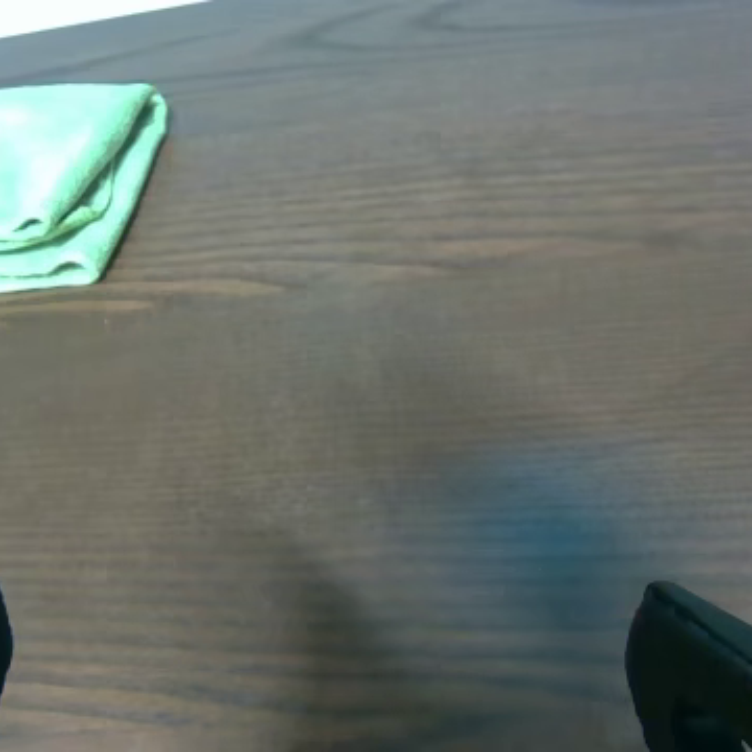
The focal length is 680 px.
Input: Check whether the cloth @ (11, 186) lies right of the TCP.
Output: no
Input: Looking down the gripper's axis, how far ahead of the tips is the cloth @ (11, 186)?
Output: 10.9 in
